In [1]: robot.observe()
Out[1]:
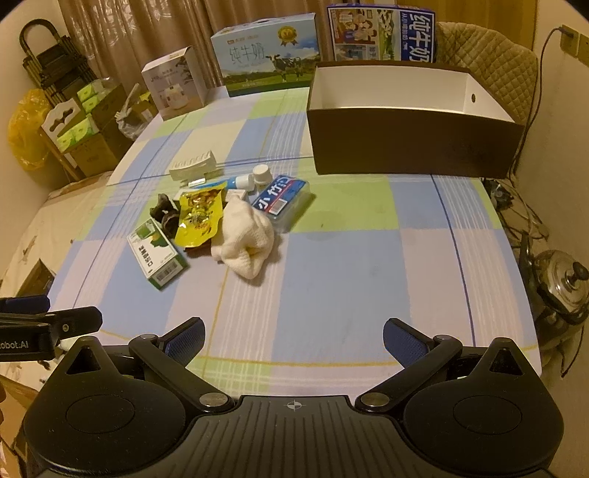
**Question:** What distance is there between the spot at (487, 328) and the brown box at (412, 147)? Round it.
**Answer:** about 27 cm

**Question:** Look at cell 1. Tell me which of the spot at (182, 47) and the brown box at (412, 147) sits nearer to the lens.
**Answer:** the brown box at (412, 147)

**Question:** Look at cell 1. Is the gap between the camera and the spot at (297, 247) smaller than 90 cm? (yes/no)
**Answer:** yes

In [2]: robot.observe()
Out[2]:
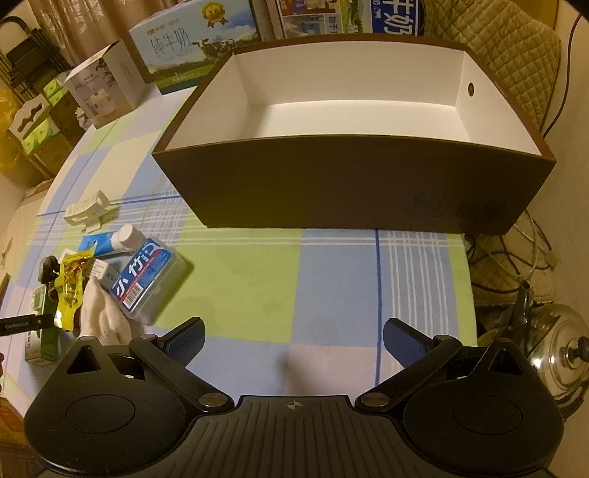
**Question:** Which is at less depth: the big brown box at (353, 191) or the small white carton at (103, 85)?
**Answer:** the big brown box

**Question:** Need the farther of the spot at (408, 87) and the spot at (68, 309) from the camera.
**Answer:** the spot at (408, 87)

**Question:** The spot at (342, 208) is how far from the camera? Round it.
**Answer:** about 24 cm

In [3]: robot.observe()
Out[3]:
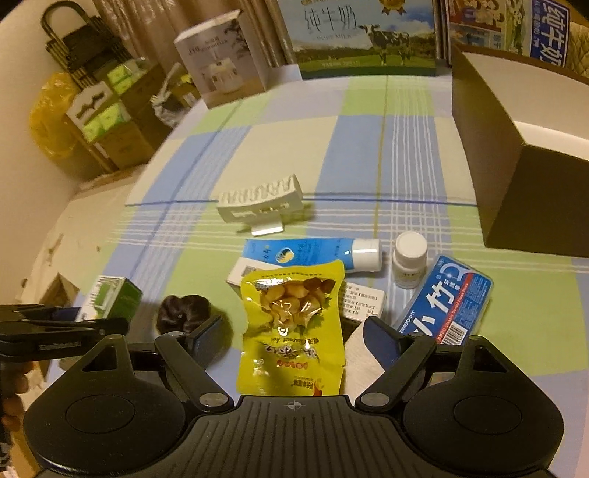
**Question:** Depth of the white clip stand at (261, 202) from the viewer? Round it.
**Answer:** about 26 cm

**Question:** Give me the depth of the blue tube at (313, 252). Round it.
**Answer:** about 25 cm

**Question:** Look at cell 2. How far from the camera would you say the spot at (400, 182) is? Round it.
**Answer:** about 20 cm

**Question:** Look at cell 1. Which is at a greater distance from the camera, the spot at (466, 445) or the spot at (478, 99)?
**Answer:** the spot at (478, 99)

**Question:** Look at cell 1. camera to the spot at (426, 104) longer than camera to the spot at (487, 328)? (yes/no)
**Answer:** yes

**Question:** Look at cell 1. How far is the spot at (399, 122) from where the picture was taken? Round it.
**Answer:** about 33 cm

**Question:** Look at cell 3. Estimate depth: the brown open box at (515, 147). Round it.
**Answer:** about 13 cm

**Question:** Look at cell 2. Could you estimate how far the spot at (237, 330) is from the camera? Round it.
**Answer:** about 24 cm

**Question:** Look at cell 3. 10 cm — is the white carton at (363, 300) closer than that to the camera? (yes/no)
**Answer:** no

